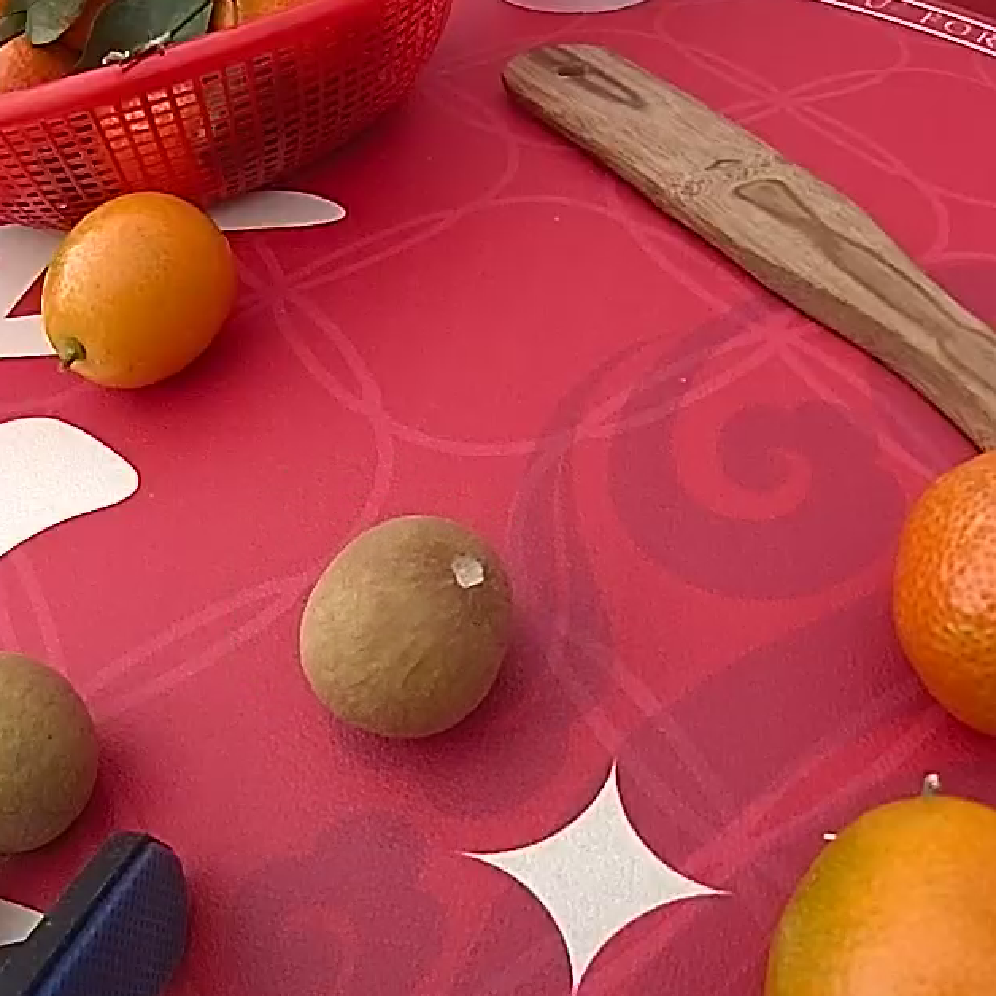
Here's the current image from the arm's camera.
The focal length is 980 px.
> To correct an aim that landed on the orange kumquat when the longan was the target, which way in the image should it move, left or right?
left
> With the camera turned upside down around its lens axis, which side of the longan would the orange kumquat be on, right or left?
left
